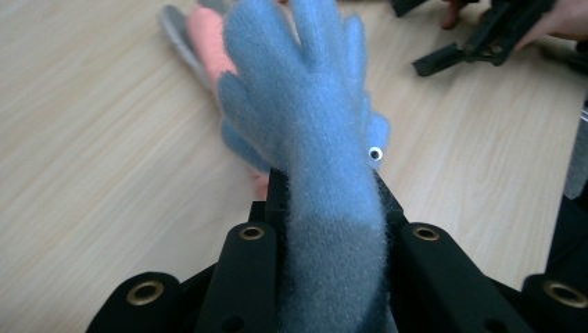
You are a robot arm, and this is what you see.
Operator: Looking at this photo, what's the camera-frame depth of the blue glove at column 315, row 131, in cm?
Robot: 8.1 centimeters
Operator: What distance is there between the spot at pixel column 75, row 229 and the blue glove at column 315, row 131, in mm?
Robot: 215 millimeters
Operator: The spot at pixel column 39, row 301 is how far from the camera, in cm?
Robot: 19.4 centimeters
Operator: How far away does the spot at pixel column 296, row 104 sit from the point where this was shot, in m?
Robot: 0.084 meters
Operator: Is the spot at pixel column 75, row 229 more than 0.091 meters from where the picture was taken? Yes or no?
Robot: Yes
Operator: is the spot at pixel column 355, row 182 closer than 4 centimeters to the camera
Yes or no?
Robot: No
